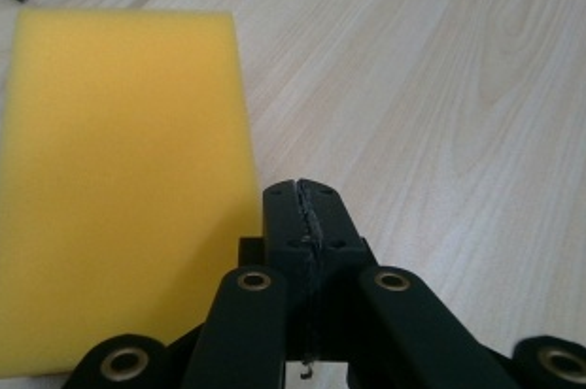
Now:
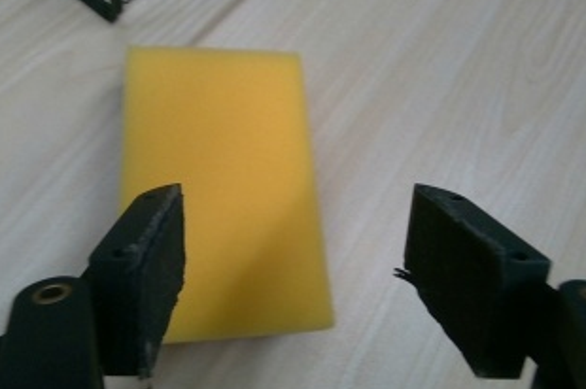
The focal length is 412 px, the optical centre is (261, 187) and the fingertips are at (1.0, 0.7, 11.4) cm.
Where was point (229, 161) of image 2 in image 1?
[140, 138]
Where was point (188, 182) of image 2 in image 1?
[84, 164]
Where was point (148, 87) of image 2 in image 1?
[40, 54]
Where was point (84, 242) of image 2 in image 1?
out of view
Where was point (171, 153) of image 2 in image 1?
[64, 130]
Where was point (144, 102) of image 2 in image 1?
[34, 71]
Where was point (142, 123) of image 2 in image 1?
[30, 96]
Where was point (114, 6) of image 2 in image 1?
out of view
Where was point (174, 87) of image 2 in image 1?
[74, 53]
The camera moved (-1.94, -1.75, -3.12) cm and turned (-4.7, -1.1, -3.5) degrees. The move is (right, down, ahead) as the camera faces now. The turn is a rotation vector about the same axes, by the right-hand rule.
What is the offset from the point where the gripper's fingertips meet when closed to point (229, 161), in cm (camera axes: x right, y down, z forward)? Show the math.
Match in image 1: (140, 138)
Lens distortion: small
Without the rotation = (140, 138) rotated by (4.7, 1.1, 3.5) degrees = (151, 97)
Shift in x = 151 − 229 = -78 px
Pixels from centre = 151 − 261 = -110 px
Depth = (focal length × move right − pixels from centre × move ahead) / shift = (412 × (-1.94) − (-110) × (-3.12)) / (-78) = (-799.28 − 343.2) / (-78) = -1142.48 / (-78) = 14.6 cm
Right of the camera = (x − centre x) × depth / focal length = (229 − 261) × 14.6 / 412 = -1.1 cm
Down from the camera = (y − centre y) × depth / focal length = (161 − 187) × 14.6 / 412 = -0.9 cm
Offset = (right, down, depth) − fingertips = (-1.1, -0.9, 14.6) − (1.0, 0.7, 11.4) = (-2.1, -1.6, 3.2) cm
Between the fingers? no
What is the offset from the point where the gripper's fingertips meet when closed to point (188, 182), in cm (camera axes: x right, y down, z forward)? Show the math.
Match in image 1: (84, 164)
Lens distortion: small
Without the rotation = (84, 164) rotated by (4.7, 1.1, 3.5) degrees = (95, 120)
Shift in x = 95 − 188 = -93 px
Pixels from centre = 95 − 261 = -166 px
Depth = (focal length × move right − pixels from centre × move ahead) / shift = (412 × (-1.94) − (-166) × (-3.12)) / (-93) = (-799.28 − 517.92) / (-93) = -1317.2 / (-93) = 14.2 cm
Right of the camera = (x − centre x) × depth / focal length = (188 − 261) × 14.2 / 412 = -2.5 cm
Down from the camera = (y − centre y) × depth / focal length = (182 − 187) × 14.2 / 412 = -0.2 cm
Offset = (right, down, depth) − fingertips = (-2.5, -0.2, 14.2) − (1.0, 0.7, 11.4) = (-3.5, -0.9, 2.8) cm
Between the fingers? no
